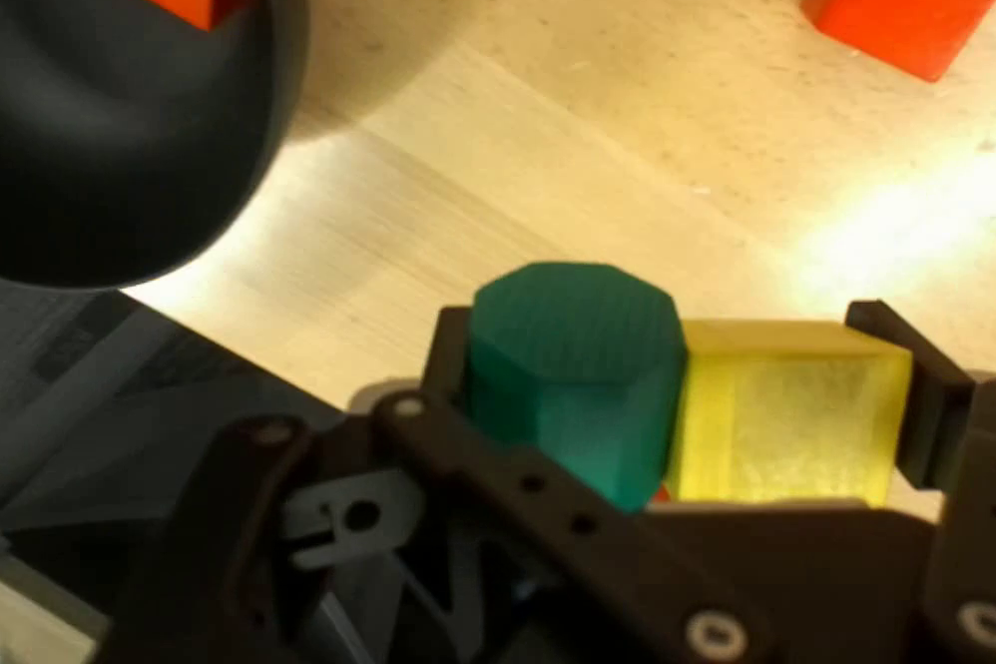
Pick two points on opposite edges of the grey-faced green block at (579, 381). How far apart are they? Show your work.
Real size ≈ 3.8 cm
Endpoints: (469, 363), (676, 398)
Size in the image = √((676 − 469)² + (398 − 363)²) = 210 px
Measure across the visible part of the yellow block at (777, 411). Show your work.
Real size ≈ 4.3 cm
Endpoints: (679, 409), (903, 414)
Size in the image = √((903 − 679)² + (414 − 409)²) = 224 px
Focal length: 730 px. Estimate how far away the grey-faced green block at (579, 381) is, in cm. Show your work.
Depth = focal length × real size / size in the image = 730 × 3.8 / 210 = 13.2 cm
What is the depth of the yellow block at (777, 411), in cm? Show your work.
Depth = focal length × real size / size in the image = 730 × 4.3 / 224 = 14.0 cm
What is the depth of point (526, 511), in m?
0.085
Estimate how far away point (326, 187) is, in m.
0.282
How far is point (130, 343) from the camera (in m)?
1.040
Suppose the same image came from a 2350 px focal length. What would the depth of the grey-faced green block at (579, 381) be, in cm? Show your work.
Depth = focal length × real size / size in the image = 2350 × 3.8 / 210 = 42.5 cm
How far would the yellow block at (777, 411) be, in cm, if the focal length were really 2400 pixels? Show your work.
Depth = focal length × real size / size in the image = 2400 × 4.3 / 224 = 46.1 cm
